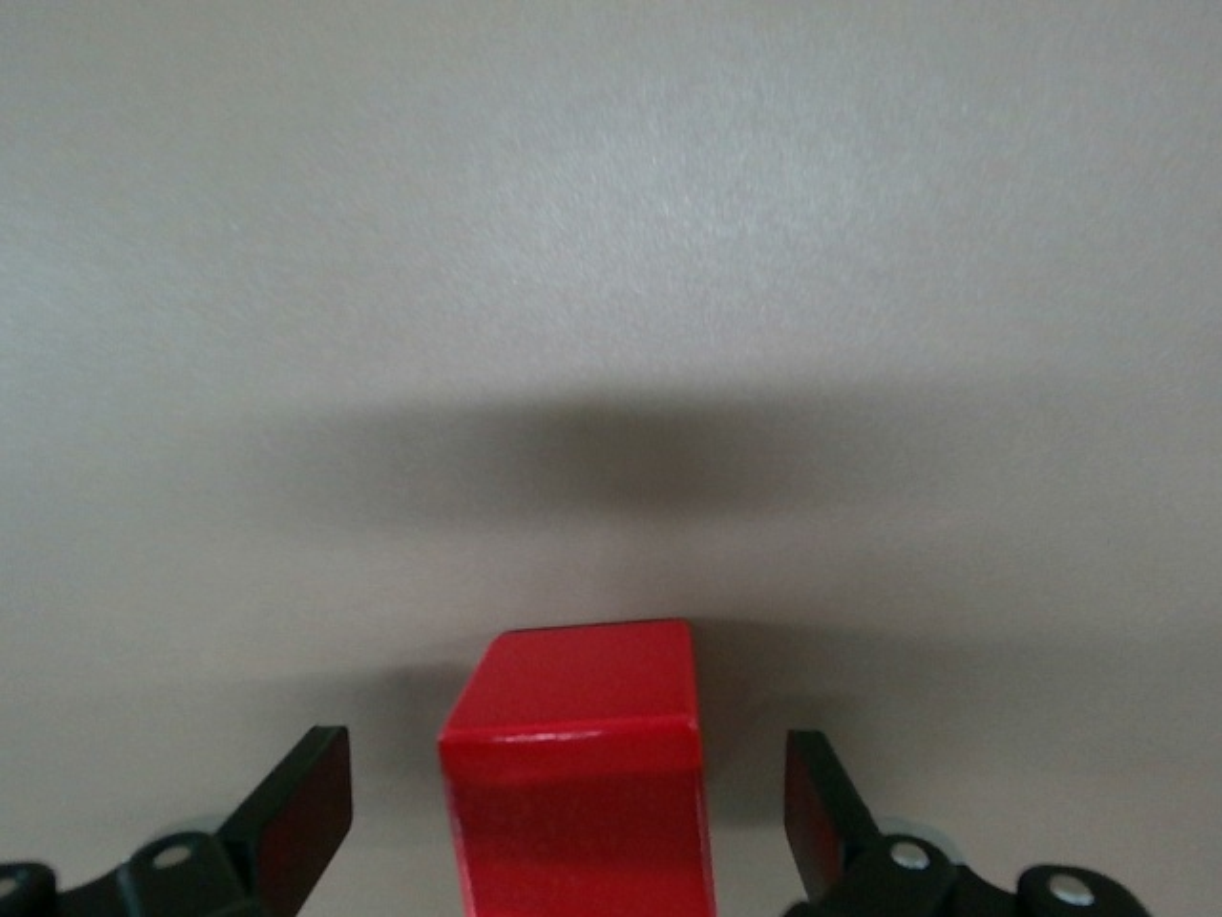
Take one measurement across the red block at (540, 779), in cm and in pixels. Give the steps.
Physical size ≈ 4.8 cm
Edges: (448, 787), (701, 766)
Apparent size = √((701 - 448)² + (787 - 766)²) = 254 px
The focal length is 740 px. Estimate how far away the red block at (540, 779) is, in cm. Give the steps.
Depth = focal length × physical size / apparent size = 740 × 4.8 / 254 = 14.0 cm
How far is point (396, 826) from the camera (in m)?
0.196
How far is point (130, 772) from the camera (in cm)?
19.8
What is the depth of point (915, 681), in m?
0.180
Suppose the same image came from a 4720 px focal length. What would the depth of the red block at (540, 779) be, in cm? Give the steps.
Depth = focal length × physical size / apparent size = 4720 × 4.8 / 254 = 89.2 cm
